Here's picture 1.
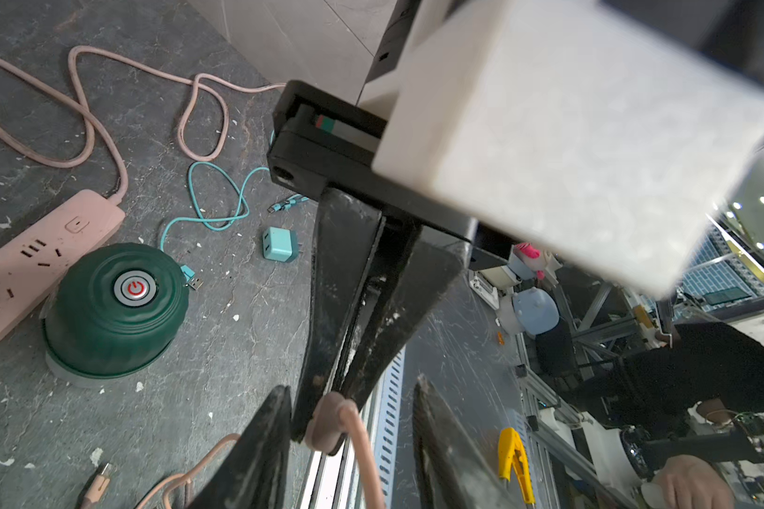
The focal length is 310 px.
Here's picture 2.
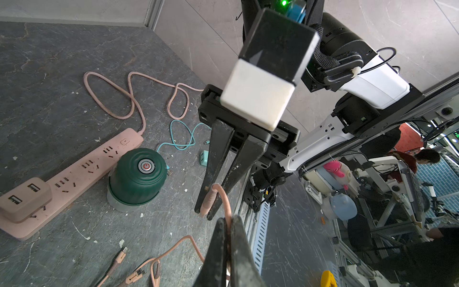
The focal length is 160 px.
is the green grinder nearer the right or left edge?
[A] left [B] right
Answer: A
